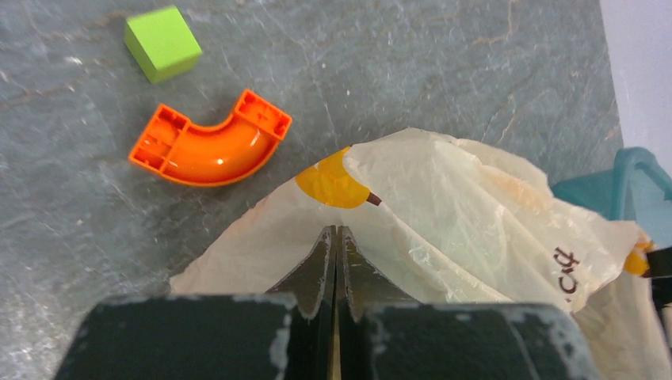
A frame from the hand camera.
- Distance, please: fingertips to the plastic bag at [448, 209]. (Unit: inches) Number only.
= 2.0
